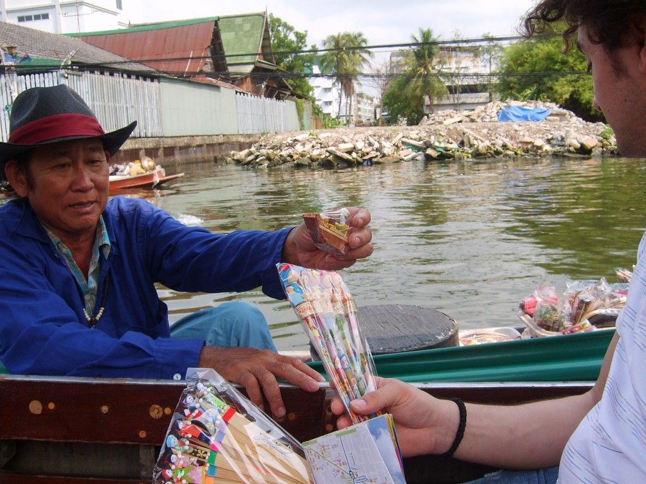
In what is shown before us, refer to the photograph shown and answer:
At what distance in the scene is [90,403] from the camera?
158cm

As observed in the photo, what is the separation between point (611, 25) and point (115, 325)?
1.85m

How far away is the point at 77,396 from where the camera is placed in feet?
5.18

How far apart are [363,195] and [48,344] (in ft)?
41.8

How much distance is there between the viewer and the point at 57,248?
6.77ft

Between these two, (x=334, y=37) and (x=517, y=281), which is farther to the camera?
(x=334, y=37)

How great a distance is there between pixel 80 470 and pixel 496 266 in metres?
5.93

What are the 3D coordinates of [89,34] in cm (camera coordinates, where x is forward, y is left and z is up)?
(3506, 1430, 1268)

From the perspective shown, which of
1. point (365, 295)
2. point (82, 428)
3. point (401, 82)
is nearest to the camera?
point (82, 428)

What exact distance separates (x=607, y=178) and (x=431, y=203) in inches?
255

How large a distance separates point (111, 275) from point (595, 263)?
5.97 meters

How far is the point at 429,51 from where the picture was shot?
1959 inches

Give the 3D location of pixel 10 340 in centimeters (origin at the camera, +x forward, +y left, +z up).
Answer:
(166, 91, -29)

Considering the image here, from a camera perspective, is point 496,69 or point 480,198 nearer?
point 480,198

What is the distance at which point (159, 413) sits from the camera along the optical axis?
5.18 ft

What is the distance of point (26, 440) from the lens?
5.51ft

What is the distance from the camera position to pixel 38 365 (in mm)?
1640

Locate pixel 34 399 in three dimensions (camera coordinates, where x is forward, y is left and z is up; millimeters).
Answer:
(1608, 810, -442)

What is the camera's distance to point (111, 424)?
1.60 m

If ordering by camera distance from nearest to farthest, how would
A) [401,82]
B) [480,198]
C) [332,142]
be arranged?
1. [480,198]
2. [332,142]
3. [401,82]

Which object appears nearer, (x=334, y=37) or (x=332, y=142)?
(x=332, y=142)

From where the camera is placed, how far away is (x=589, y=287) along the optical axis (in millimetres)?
3404

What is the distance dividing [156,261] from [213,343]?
40 centimetres
